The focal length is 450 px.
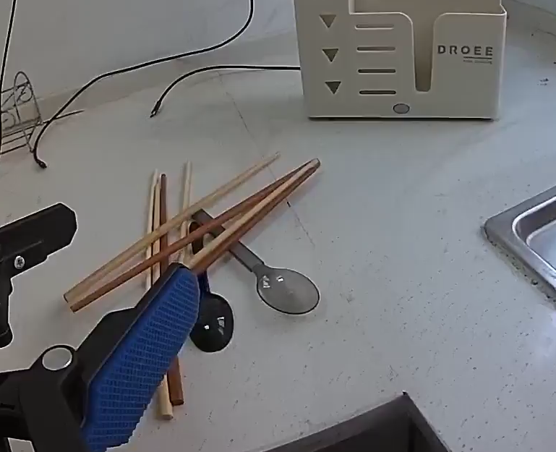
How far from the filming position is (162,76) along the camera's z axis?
2.086 feet

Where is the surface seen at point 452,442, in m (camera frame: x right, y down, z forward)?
(0.081, 0.115, 0.196)

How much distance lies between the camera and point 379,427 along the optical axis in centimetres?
23.2

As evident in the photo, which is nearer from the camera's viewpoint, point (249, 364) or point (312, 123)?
point (249, 364)

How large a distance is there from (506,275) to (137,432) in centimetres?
25.3

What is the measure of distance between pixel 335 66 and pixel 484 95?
0.157 metres

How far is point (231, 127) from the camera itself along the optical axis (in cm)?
49.6

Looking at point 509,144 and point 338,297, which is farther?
point 509,144

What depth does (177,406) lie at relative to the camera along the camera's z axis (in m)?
0.244

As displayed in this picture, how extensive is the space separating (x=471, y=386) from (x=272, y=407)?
10.9cm

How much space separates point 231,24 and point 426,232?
18.64 inches

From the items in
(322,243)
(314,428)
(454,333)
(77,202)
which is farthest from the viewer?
(77,202)

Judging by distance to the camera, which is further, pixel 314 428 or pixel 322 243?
pixel 322 243

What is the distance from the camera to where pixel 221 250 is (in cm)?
32.6

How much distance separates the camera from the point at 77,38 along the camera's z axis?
57.2 centimetres

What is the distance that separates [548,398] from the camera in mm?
197

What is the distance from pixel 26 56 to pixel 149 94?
21.1 centimetres

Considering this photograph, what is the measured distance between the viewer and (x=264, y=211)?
352 mm

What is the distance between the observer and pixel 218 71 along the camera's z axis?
0.652 metres

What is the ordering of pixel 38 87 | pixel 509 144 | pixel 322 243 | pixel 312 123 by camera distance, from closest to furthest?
pixel 322 243 < pixel 509 144 < pixel 312 123 < pixel 38 87

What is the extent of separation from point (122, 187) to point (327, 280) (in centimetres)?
24.5

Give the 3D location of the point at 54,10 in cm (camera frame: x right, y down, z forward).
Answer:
(-34.4, -28.5, 53.6)

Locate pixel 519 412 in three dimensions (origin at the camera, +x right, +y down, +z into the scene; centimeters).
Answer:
(12.0, 10.6, 19.8)
